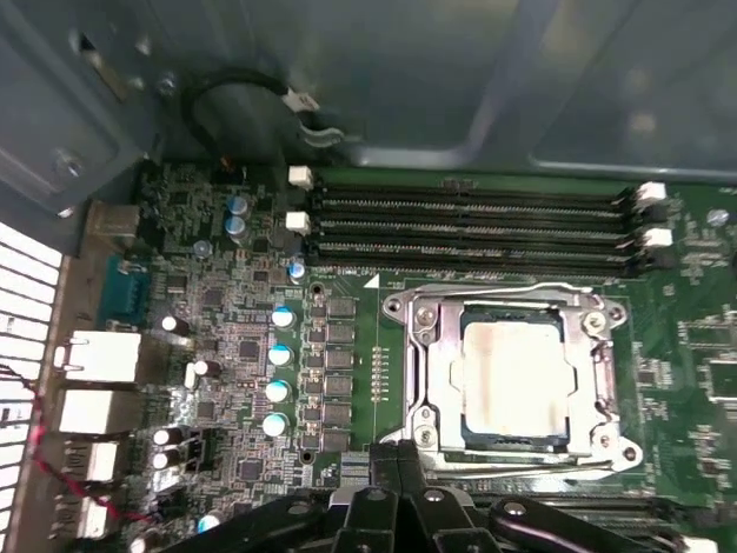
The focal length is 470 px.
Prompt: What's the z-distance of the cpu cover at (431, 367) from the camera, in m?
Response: About 0.184 metres

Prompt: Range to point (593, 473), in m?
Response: About 0.179 metres

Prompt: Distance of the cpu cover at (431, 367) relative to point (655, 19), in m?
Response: About 0.132 metres

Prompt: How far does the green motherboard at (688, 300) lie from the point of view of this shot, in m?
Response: About 0.200 metres

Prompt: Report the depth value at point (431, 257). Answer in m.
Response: About 0.199 metres

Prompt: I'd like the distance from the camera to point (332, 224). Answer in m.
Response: About 0.201 metres

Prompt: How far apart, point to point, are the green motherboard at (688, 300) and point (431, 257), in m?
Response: About 0.113 metres

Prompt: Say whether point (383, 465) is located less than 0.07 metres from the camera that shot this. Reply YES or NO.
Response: NO

